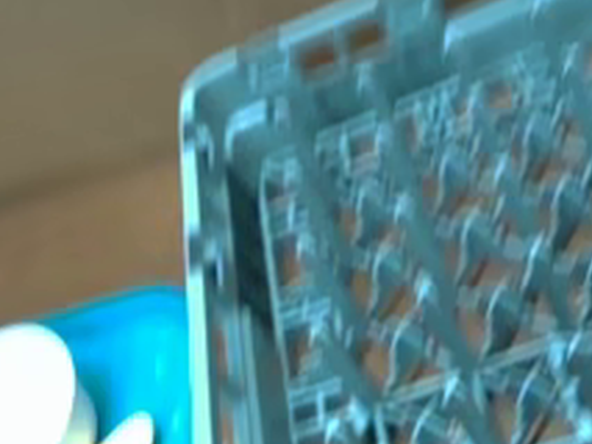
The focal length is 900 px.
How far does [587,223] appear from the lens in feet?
1.59

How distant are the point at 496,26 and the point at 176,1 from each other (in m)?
0.21

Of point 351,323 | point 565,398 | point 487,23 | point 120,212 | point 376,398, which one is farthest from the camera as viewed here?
point 120,212

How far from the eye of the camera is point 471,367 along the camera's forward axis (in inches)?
17.56

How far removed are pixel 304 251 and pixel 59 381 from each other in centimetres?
17.4

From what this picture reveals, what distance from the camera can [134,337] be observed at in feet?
1.93

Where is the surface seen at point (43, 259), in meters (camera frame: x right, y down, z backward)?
(-0.188, 0.027, -0.684)

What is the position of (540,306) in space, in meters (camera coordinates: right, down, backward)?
(0.127, 0.044, -0.469)

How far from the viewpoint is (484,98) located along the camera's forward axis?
565mm

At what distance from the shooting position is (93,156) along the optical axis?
2.332 ft

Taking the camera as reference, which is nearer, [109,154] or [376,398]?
[376,398]

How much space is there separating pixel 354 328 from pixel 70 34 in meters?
0.29

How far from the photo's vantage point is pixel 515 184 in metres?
0.51

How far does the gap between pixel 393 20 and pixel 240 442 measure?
269 millimetres

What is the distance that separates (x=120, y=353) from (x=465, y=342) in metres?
0.24

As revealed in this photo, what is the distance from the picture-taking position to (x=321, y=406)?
478 millimetres

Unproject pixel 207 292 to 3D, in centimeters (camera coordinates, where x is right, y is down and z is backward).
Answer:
(-4.3, 3.4, -45.1)

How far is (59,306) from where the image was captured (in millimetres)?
645

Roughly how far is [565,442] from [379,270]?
0.14 meters

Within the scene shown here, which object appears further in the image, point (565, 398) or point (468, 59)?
point (468, 59)

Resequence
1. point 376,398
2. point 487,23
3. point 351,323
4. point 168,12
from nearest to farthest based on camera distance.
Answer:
point 376,398
point 351,323
point 487,23
point 168,12

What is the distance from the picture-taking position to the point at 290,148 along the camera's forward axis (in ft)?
1.93

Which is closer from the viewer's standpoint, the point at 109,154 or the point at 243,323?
the point at 243,323
